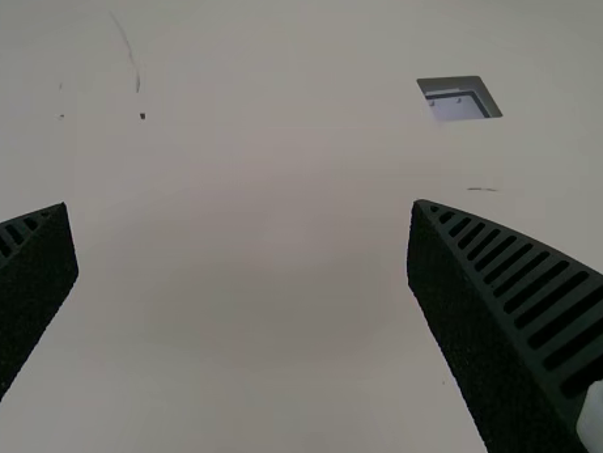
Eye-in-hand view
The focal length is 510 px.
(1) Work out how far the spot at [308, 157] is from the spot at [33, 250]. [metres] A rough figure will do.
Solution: The vector from the spot at [308, 157] to the spot at [33, 250] has a length of 0.28 m.
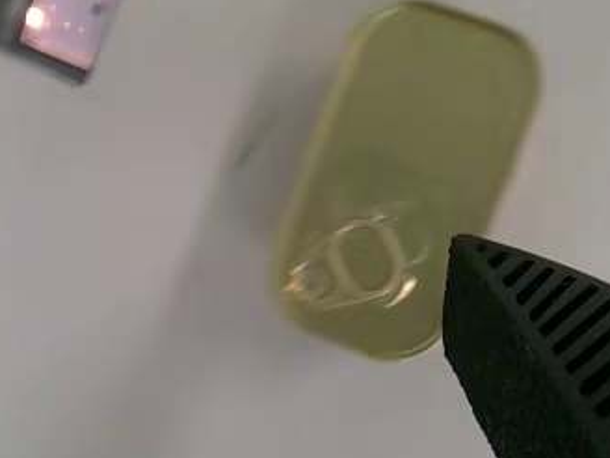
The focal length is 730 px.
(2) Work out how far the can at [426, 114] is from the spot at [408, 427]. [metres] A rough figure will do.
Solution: The vector from the can at [426, 114] to the spot at [408, 427] has a length of 0.12 m.
